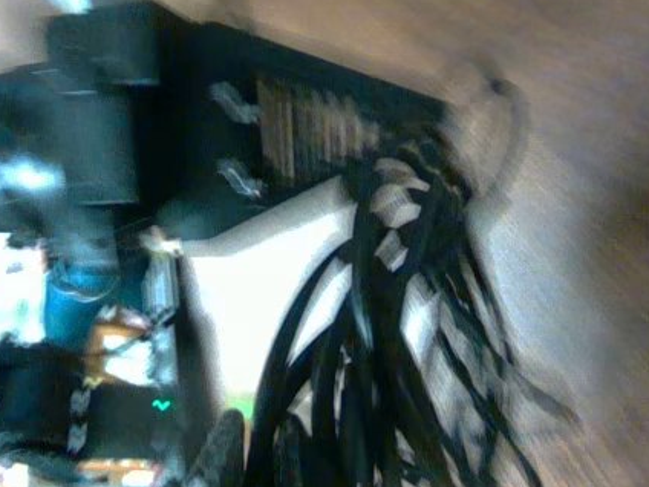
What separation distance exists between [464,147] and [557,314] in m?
0.086

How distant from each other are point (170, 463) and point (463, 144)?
1.040 ft

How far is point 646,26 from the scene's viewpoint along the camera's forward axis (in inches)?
6.93

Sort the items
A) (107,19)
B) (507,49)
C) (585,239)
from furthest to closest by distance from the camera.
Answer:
1. (507,49)
2. (585,239)
3. (107,19)

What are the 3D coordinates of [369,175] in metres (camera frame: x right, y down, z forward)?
(0.014, -0.021, 0.161)

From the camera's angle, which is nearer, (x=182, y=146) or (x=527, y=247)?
(x=182, y=146)

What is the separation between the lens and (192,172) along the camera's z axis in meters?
0.143

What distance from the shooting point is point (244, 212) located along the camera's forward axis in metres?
0.151

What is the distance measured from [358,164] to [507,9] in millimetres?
124

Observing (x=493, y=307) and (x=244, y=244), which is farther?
(x=244, y=244)

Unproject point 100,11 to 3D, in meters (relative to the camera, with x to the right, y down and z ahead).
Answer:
(-0.053, -0.054, 0.112)

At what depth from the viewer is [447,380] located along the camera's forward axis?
0.202 metres

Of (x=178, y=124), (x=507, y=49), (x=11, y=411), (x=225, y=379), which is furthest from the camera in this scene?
(x=225, y=379)

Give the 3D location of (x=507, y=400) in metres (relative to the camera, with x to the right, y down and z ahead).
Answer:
(0.065, 0.057, 0.186)

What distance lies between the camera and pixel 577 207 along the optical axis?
0.594ft

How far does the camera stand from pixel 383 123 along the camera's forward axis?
0.157 metres

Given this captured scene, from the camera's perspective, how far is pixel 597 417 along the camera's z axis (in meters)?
0.161

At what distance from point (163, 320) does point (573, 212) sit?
14.99 inches

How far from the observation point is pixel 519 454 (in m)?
0.178

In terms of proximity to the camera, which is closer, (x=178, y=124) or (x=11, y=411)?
(x=178, y=124)

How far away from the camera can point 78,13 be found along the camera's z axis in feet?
0.365

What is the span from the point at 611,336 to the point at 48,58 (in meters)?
0.179

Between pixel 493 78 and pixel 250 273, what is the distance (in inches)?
8.88
